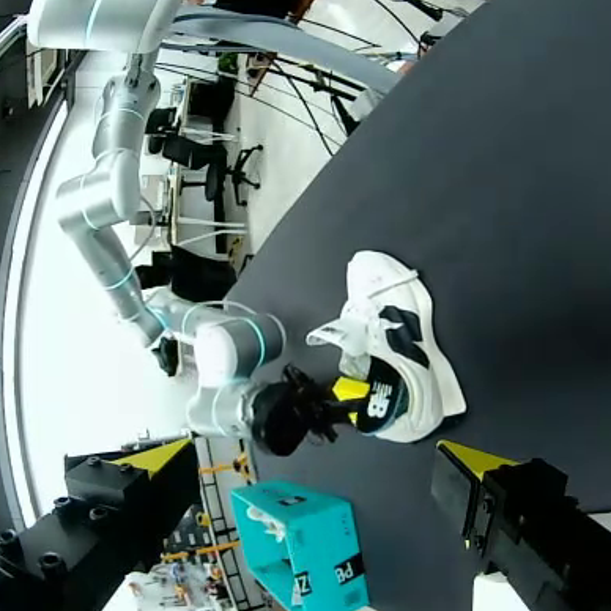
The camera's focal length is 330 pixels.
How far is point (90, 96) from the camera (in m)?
3.324
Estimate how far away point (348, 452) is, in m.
0.620
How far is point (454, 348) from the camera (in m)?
0.413
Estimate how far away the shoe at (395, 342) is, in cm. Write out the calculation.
True span ≈ 13.8 cm
Endpoints: (344, 373), (432, 320)
Apparent span = √((432 − 344)² + (373 − 320)²) = 103 px
Depth = focal length × true span ÷ apparent span = 330 × 13.8 ÷ 103 = 44.2 cm
